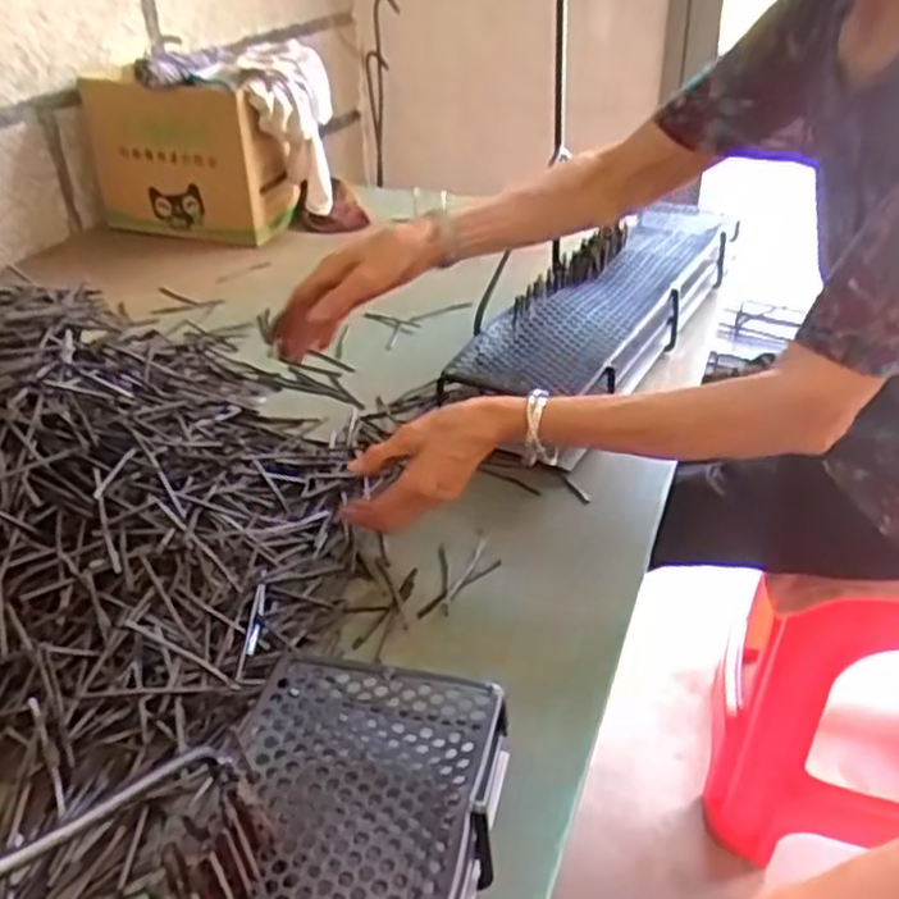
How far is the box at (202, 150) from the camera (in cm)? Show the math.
Endpoints: (93, 164), (299, 187)
Physical span ≈ 33.5 cm
Span in the image = √((299 - 93)² + (187 - 164)²) = 207 px
Focal length ≈ 890 px
Distance from the camera = focal length · physical span / span in the image = 890 · 33.5 / 207 = 144.0 cm
